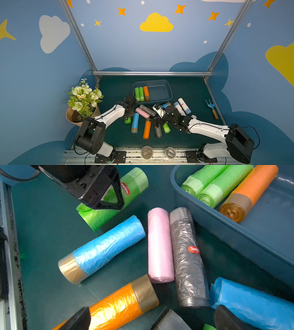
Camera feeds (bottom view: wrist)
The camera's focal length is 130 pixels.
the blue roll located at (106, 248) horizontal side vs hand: Left
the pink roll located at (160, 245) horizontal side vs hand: Right
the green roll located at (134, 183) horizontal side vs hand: Left
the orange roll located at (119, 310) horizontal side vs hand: Left
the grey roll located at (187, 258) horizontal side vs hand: Right
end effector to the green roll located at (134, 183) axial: 0.206 meters
